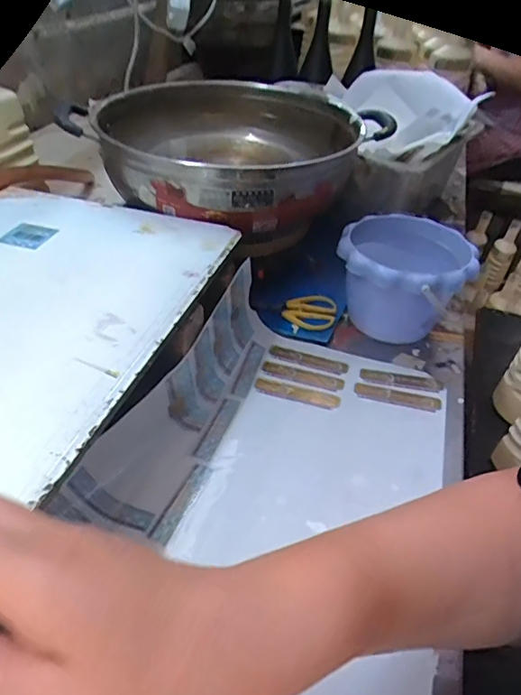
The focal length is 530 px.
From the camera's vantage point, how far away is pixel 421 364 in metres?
0.622

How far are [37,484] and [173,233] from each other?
1.012ft

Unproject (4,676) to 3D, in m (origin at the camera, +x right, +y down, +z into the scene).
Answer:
(-0.083, 0.107, 0.171)

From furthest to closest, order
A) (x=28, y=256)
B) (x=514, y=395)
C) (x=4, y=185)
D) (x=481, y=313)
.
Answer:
(x=481, y=313) → (x=514, y=395) → (x=4, y=185) → (x=28, y=256)

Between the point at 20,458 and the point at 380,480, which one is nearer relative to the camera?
the point at 20,458

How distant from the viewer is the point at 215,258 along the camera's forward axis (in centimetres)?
51.4

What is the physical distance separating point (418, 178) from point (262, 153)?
0.719ft

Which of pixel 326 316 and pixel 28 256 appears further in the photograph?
pixel 326 316

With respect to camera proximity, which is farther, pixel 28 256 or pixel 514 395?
pixel 514 395

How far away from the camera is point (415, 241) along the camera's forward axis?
0.694 metres

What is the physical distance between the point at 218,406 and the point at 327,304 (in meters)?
0.216

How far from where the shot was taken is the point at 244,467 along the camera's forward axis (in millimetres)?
486

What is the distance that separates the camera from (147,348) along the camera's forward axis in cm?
41.5

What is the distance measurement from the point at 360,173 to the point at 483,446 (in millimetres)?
497

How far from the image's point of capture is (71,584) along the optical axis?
6.80 inches

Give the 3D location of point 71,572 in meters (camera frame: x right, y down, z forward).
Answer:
(-0.063, 0.075, 0.175)

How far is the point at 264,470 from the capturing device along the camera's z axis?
0.484 meters

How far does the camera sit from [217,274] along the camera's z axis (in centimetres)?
51.1

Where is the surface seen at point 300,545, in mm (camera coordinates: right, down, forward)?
(20, 96, 256)

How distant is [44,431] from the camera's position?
34.8cm

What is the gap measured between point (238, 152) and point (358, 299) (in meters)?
0.272

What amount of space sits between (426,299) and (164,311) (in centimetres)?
28.3

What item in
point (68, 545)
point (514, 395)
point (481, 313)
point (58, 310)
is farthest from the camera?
point (481, 313)
